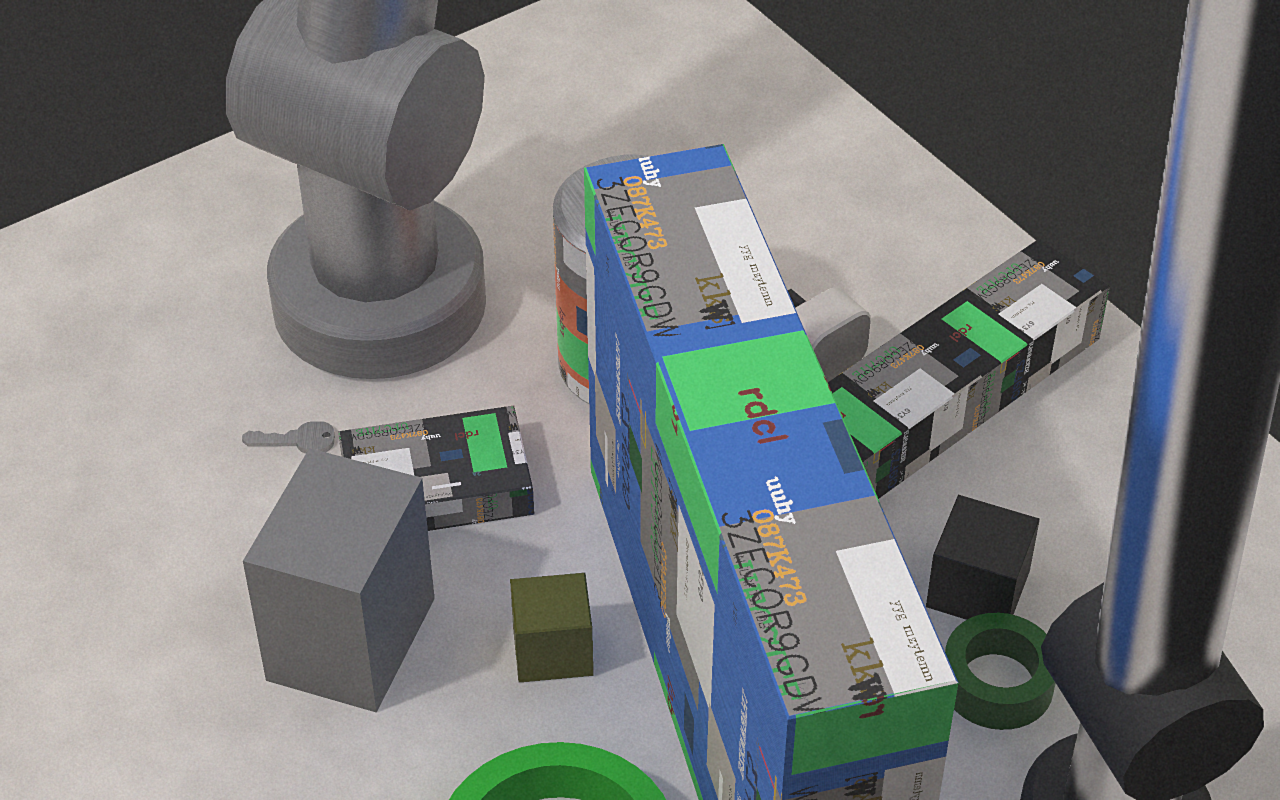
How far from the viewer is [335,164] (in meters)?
1.074

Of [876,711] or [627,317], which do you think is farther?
[627,317]

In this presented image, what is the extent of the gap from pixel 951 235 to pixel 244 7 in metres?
1.733

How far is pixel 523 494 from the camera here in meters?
1.092

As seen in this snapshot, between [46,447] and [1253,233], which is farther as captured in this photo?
[46,447]

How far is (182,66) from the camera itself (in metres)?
2.728

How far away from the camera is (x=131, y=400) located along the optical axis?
1156 millimetres

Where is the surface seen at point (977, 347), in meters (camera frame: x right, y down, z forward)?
(0.162, -0.025, 1.127)

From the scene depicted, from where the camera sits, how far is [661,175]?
979 mm

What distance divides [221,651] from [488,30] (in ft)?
1.502

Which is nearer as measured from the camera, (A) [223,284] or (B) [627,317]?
(B) [627,317]

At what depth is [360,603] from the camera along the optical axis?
38.26 inches

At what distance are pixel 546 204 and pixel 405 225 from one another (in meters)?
0.143

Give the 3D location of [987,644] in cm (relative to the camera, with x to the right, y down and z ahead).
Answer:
(15.4, 10.9, 104.3)

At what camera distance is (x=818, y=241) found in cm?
123.4

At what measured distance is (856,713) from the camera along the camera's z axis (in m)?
0.799

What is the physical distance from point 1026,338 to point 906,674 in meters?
0.363
